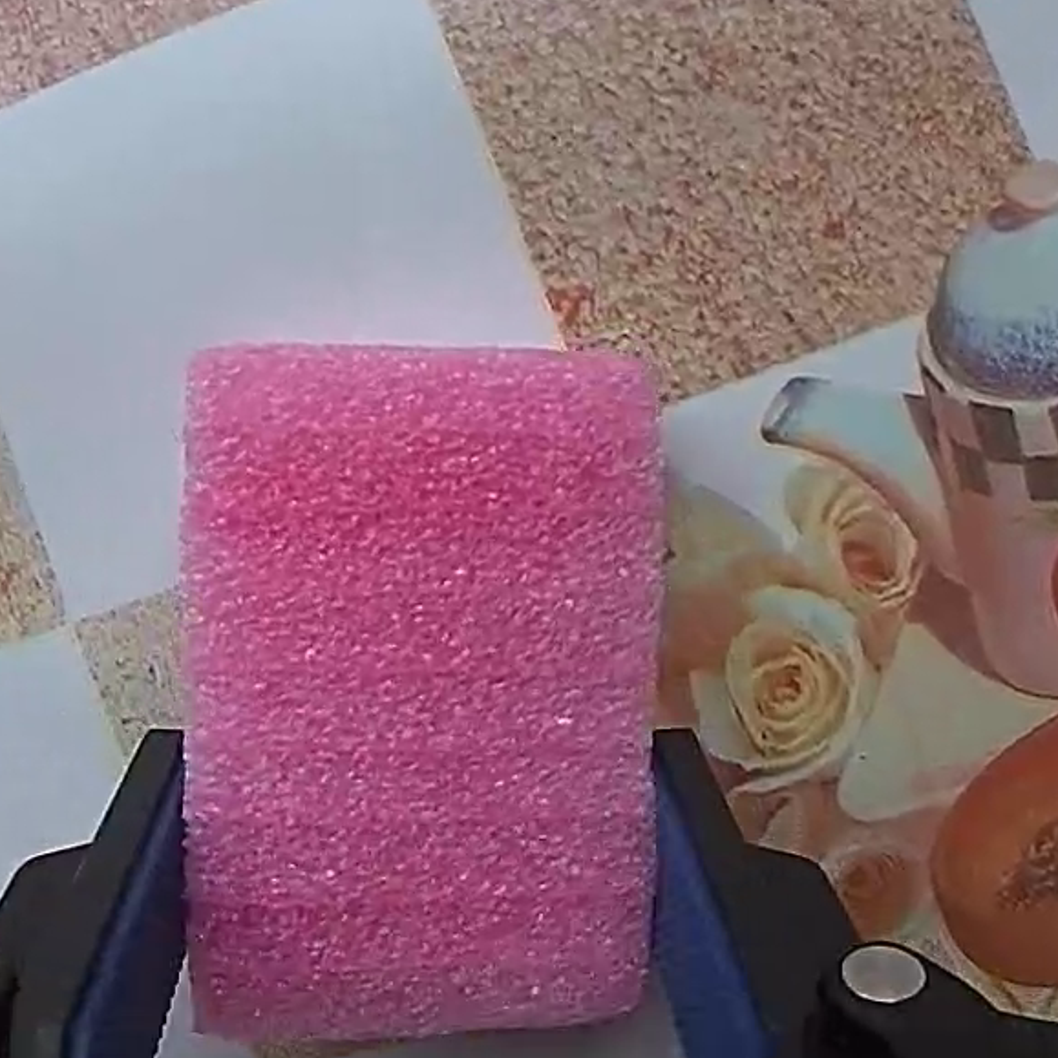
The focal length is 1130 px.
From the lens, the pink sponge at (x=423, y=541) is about 104 mm away.
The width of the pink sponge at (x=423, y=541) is 44 mm.
